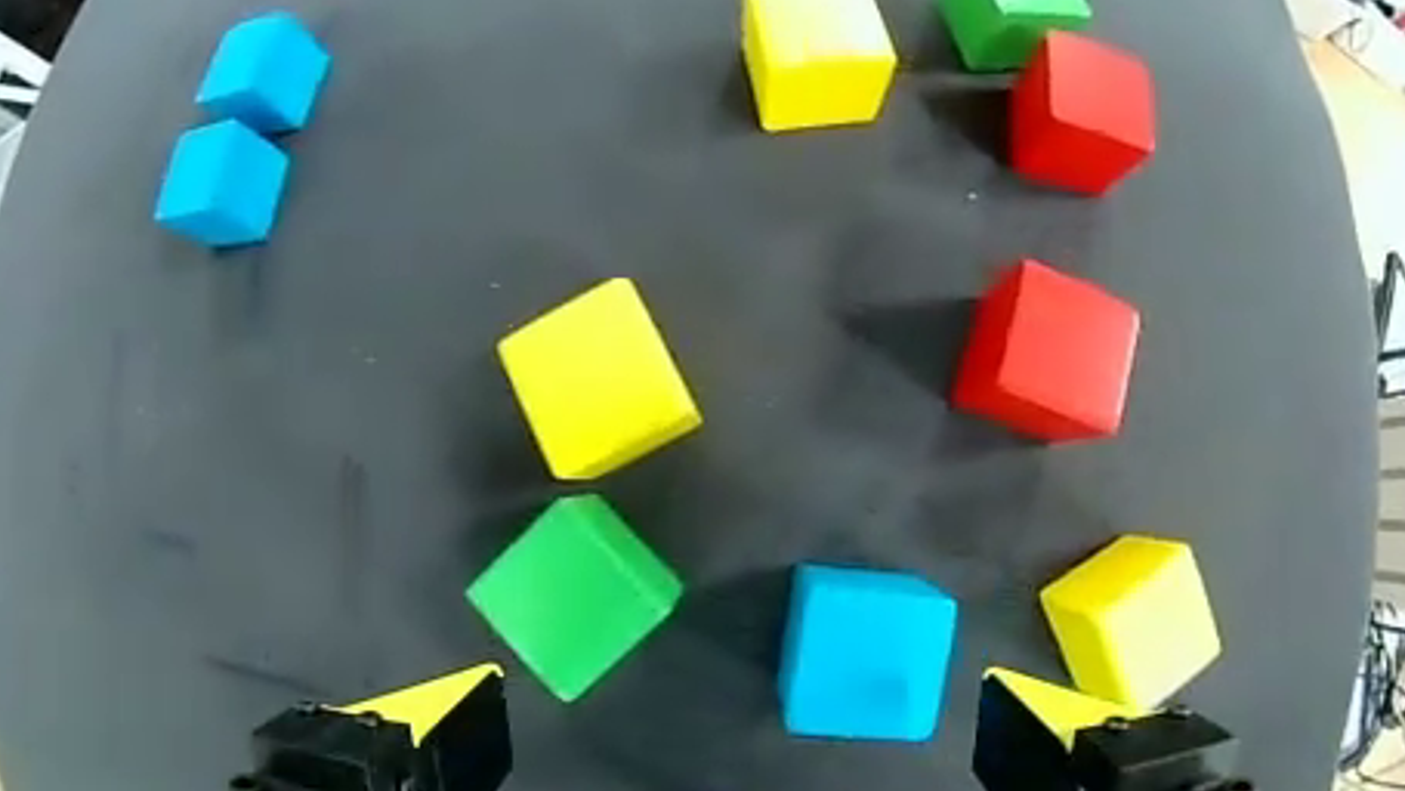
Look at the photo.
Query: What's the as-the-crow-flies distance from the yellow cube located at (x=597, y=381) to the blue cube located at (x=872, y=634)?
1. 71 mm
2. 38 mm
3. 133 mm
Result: 1
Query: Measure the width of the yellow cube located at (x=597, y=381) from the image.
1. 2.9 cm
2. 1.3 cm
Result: 1
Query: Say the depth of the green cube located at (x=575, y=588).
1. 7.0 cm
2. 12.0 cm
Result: 2
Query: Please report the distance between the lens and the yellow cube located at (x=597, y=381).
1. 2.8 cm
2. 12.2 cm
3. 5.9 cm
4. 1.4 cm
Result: 2
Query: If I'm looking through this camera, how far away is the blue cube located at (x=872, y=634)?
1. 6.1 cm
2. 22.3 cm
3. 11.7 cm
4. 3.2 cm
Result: 3
